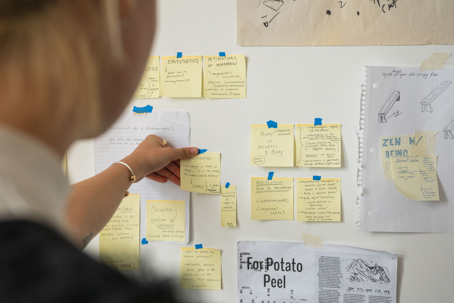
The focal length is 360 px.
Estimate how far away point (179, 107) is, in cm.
63.7
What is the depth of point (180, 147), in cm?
64.1
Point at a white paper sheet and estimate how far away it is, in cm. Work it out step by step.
Location: (314, 273)
Endpoints: (238, 270), (396, 276)
Apparent size = √((396 − 238)² + (276 − 270)²) = 158 px
Real size ≈ 28.2 cm
Distance from the camera = focal length × real size ÷ apparent size = 360 × 28.2 ÷ 158 = 64.3 cm
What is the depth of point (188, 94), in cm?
62.9
